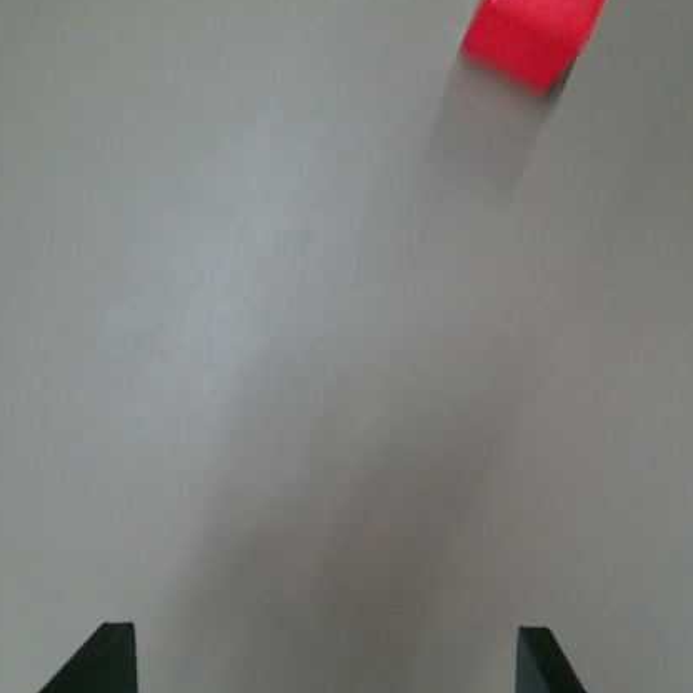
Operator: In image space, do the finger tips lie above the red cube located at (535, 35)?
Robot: no
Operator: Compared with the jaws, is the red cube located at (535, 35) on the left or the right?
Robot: right
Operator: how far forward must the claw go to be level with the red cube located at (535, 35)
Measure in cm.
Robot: around 14.7 cm
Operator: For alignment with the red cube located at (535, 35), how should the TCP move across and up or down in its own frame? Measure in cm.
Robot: right 8.6 cm / up 21.4 cm
